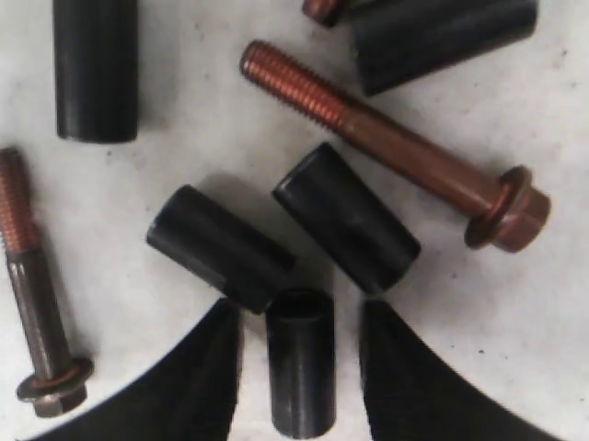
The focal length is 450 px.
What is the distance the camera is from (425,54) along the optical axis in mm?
91

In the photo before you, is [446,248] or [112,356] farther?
[112,356]

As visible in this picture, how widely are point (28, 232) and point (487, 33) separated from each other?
0.122 metres

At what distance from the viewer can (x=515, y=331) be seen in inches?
4.68

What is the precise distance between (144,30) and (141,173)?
36 millimetres

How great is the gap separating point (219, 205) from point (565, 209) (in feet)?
0.270

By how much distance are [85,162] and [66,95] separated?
25 millimetres

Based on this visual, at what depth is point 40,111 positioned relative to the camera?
0.121 meters

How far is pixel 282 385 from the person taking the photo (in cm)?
11.7

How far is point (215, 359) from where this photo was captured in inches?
3.46

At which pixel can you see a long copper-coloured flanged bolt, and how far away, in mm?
[396, 156], 101 mm

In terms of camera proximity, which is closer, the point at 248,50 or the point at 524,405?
the point at 248,50

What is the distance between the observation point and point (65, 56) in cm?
10.0

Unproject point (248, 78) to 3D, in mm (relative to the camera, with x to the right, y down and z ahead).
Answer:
(-11, -29, 106)

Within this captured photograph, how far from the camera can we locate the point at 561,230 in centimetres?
11.0

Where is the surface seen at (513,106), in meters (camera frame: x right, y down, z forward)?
(0.049, -0.021, 0.103)

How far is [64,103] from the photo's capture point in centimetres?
10.4
